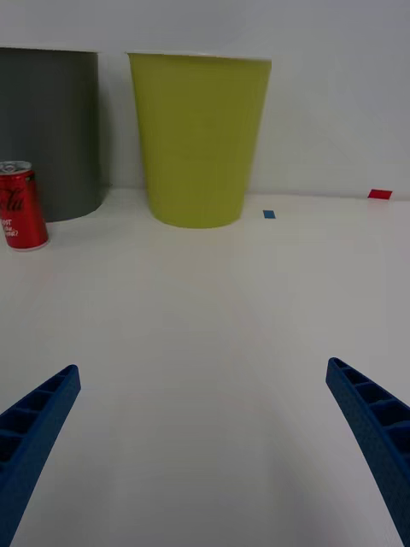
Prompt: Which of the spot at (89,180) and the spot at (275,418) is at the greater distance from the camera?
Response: The spot at (89,180).

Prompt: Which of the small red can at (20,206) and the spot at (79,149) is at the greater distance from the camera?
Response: The spot at (79,149).

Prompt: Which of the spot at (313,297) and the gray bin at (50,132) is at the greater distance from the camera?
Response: The gray bin at (50,132).

